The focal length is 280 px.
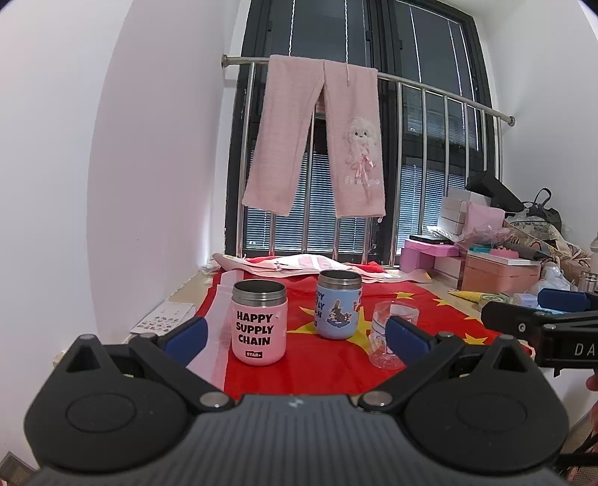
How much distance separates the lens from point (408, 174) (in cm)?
119.8

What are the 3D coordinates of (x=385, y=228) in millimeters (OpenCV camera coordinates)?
(390, -101, 1214)

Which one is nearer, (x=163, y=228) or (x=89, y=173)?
(x=89, y=173)

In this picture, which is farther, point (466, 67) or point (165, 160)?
point (466, 67)

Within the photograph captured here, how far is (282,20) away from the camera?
1.089 m

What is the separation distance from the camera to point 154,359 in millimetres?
75

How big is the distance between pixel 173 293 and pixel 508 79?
201.0cm

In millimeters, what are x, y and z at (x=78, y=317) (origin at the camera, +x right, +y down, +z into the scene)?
(-299, 91, 288)

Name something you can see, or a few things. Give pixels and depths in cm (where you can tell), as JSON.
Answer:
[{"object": "pink steel cup", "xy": [259, 322], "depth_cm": 36.7}, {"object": "white wall", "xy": [112, 187], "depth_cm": 35.9}, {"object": "steel window rail", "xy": [430, 88]}, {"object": "red cloth", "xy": [328, 367], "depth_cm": 39.4}, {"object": "blue cartoon cup", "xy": [338, 304], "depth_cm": 47.0}, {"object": "clear plastic cup", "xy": [379, 338]}]

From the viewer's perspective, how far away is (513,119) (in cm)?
111.7

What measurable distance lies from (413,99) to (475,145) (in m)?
0.436

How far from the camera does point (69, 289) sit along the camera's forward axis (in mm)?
276

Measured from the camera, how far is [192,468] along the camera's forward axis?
36 mm

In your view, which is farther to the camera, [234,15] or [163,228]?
[234,15]

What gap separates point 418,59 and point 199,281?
1551 millimetres

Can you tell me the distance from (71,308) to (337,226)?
98.9 cm

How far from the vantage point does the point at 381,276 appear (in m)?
1.016

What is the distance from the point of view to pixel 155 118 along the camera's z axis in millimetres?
477
